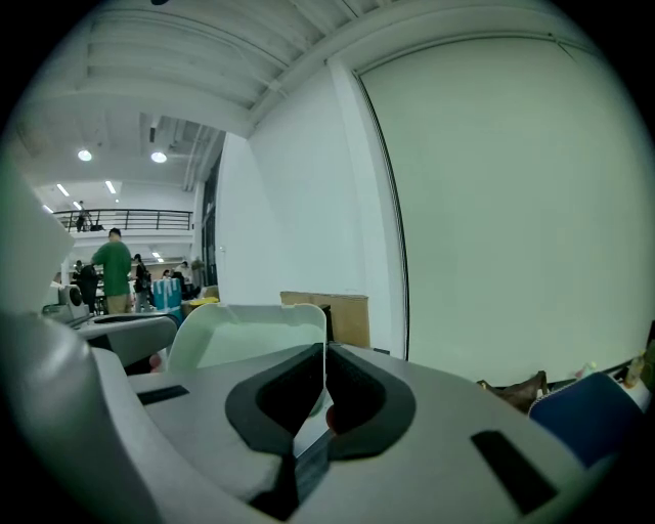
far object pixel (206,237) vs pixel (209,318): pixel (206,237)
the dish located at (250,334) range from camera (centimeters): 13.1
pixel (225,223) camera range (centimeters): 177.7
